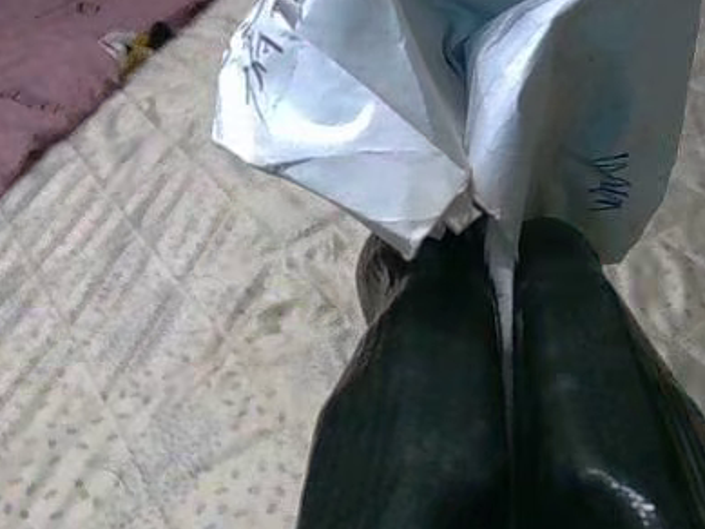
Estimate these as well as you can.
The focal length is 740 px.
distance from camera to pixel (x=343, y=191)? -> ~7.8 cm
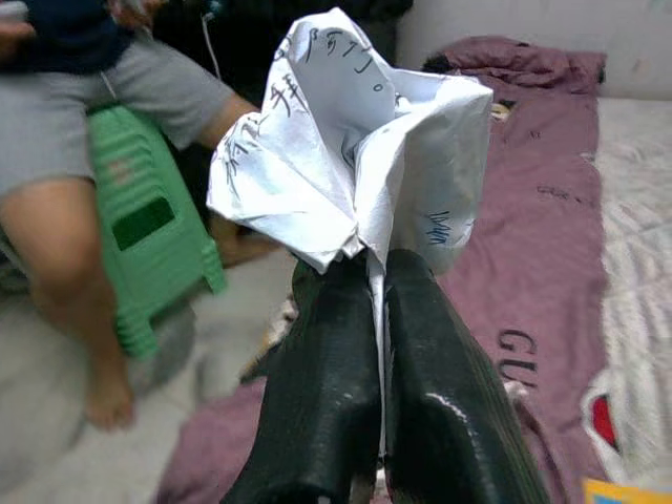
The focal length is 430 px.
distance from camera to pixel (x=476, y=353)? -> ~6.3 cm
